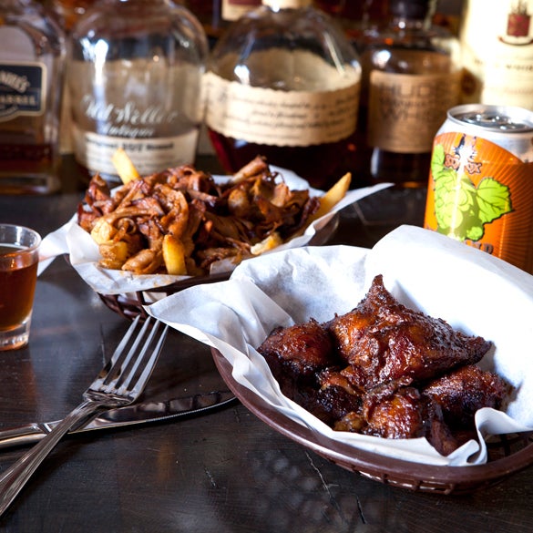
depth from camera for the white parchment paper at (131, 281) Its depth is about 0.87 m.
Compute the depth of the saucy meat at (385, 372) in camera coordinates. It's about 0.76 m away.
How far back from the lens is the basket of fries and pork at (194, 221)? I'd estimate 0.91 m.
The french fry at (332, 197) and point (54, 407): which one is nearer to the camera? Point (54, 407) sits closer.
Figure out the depth difference between point (407, 203) and the closer point (2, 447) Something like 0.43 m.
Estimate the camera's range to point (161, 426). I'd say 0.80 m.
Report the point-to-point distance between the white parchment paper at (131, 281) and the saucy meat at (385, 372). Around 0.20 m.
